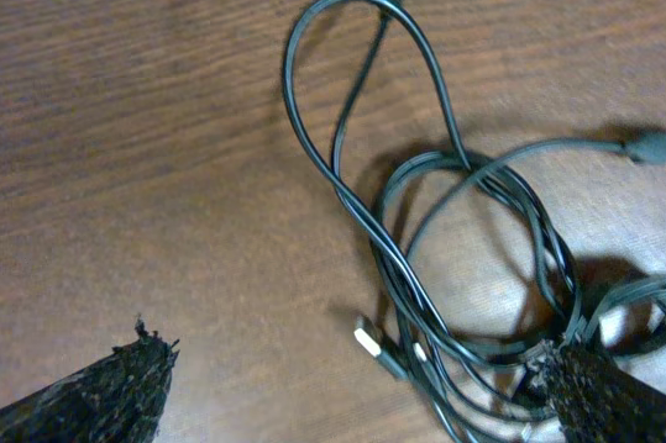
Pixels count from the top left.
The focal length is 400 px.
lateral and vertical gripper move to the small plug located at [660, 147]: 13.2 centimeters to the right, then 2.3 centimeters up
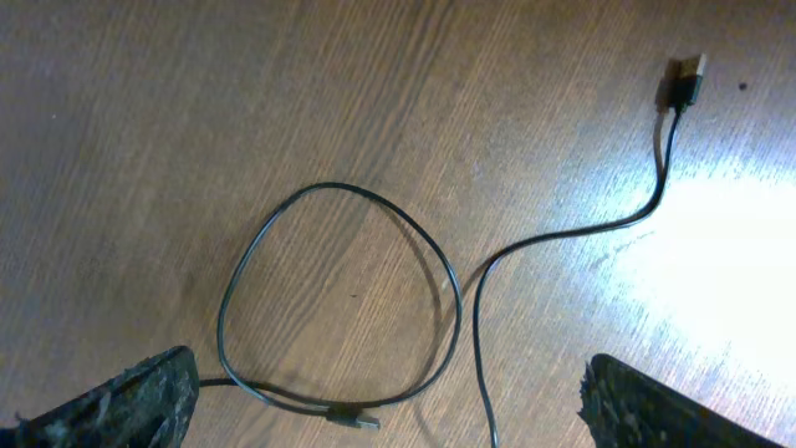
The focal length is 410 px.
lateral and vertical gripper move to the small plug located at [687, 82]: 17.1 centimeters to the right, then 4.8 centimeters up
